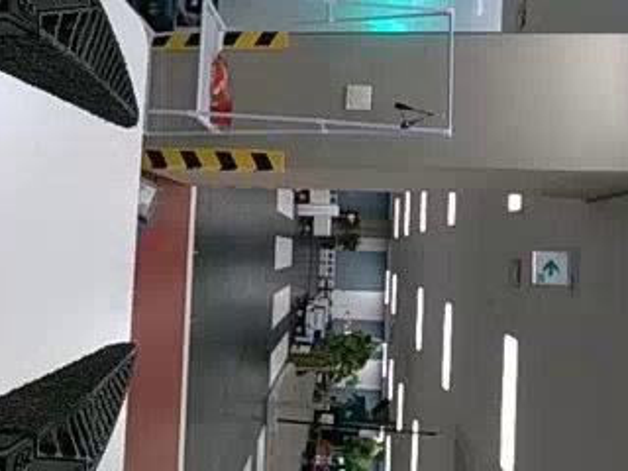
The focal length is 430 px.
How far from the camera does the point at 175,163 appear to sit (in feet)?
7.327

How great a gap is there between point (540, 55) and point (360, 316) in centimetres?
921.4

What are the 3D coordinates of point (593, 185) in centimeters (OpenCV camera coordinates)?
(150.6, -27.0, 230.0)

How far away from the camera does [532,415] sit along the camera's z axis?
347.4 centimetres

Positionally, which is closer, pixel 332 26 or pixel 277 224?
pixel 332 26

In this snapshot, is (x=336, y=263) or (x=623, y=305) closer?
(x=623, y=305)

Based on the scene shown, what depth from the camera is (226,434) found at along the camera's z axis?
439.1 cm

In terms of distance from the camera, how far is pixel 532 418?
3470mm

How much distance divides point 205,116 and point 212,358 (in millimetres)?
2664

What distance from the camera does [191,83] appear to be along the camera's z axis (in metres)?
2.191

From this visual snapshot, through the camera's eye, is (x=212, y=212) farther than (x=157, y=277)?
Yes

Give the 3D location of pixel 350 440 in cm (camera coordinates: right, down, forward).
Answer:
(96.7, 552.5, 1143.8)

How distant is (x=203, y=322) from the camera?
356.8 cm

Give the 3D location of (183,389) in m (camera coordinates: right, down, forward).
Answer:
(-0.984, 1.159, 3.172)

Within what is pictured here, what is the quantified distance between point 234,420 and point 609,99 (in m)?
4.405

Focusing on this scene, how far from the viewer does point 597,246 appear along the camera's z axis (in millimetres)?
2666

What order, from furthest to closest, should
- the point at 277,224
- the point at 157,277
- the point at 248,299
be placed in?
the point at 277,224
the point at 248,299
the point at 157,277

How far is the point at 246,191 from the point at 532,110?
3315 millimetres

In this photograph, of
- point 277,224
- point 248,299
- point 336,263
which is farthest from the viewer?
point 336,263

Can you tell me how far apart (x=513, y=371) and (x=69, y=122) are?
4.170 m

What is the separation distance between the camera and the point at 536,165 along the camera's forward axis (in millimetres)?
2032

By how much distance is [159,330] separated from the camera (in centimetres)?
273.7

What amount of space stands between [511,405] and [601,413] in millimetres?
1395
